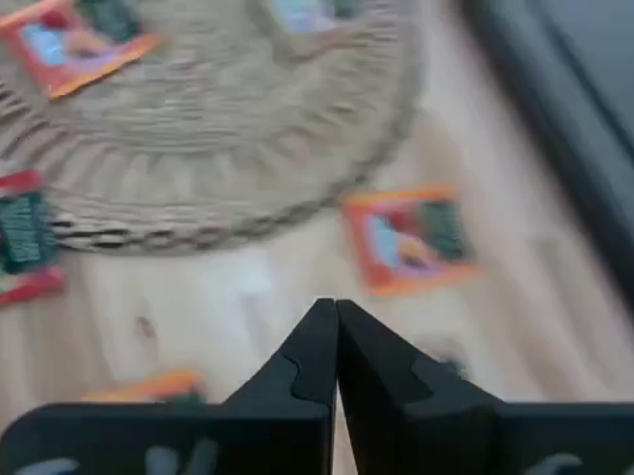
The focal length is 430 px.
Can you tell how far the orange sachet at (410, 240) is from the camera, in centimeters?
Around 28.1 cm.
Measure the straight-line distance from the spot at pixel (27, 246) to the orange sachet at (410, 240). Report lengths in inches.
My estimate is 8.7 in.
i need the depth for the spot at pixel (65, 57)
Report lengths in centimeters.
Approximately 25.0 cm.
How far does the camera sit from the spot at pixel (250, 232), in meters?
About 0.253 m.
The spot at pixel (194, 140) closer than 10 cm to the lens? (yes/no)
no
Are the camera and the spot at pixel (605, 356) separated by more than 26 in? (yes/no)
no
